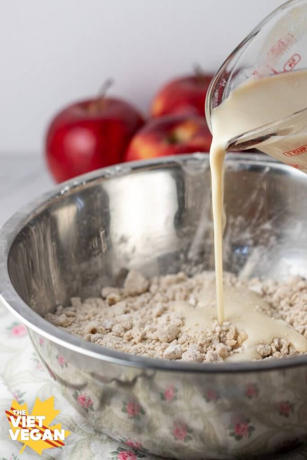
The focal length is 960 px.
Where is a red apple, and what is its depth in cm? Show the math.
Position in the image: (90, 136)
Opposite edges: (47, 162), (135, 109)
Apparent size = sqrt((135 - 47)^2 + (162 - 109)^2) = 103 px
Real size ≈ 8.0 cm
Depth = focal length * real size / apparent size = 960 * 8.0 / 103 = 74.6 cm
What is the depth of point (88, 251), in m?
0.607
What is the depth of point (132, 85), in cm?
80.5
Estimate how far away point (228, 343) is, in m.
0.531
